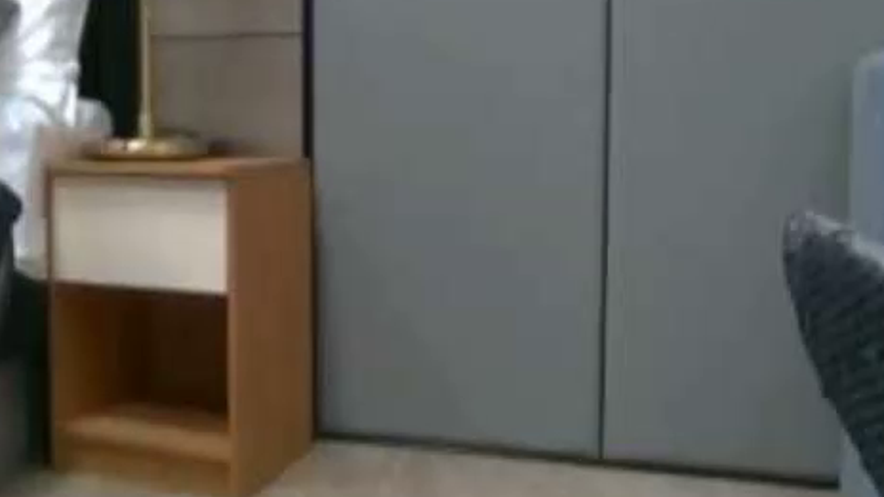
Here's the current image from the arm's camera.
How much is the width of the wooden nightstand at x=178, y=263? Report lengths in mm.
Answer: about 460 mm
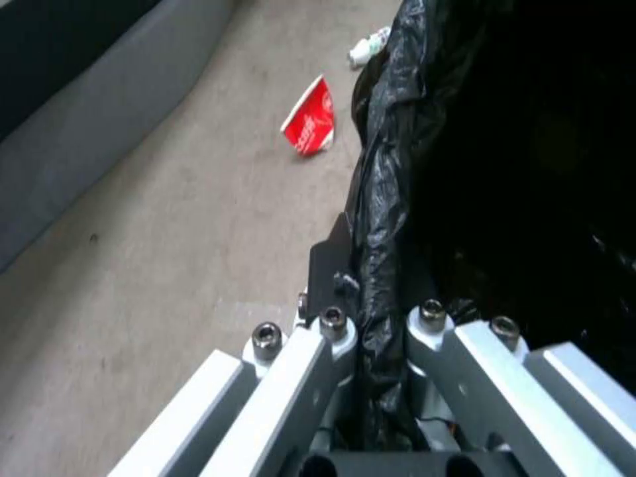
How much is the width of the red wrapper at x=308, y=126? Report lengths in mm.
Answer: about 94 mm
